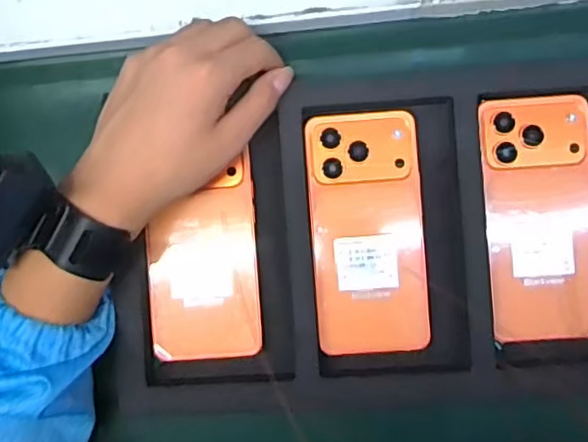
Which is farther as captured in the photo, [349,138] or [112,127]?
[349,138]

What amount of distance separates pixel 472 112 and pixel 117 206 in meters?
0.236

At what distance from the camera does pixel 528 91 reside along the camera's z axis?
0.424 meters

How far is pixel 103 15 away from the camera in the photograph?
17.16 inches

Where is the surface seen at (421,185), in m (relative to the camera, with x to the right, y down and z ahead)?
(0.087, -0.024, 0.424)

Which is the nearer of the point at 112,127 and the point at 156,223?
the point at 112,127

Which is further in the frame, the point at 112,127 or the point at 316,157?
the point at 316,157

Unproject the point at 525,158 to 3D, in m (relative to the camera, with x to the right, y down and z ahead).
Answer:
(0.157, -0.042, 0.420)

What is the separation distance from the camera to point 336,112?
0.423 meters

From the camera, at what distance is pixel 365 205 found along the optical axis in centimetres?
42.5

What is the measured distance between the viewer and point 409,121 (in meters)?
0.421

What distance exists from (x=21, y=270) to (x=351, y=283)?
211mm

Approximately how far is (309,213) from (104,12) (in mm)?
203

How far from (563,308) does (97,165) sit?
1.040ft

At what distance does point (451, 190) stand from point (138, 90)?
0.694ft

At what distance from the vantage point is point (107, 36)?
43.0cm

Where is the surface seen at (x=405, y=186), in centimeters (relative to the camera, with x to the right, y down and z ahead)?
(7.6, -2.3, 42.4)

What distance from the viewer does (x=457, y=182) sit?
0.413m

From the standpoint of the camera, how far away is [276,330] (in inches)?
16.83

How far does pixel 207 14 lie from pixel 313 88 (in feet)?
0.294

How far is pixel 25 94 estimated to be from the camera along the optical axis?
0.456 meters
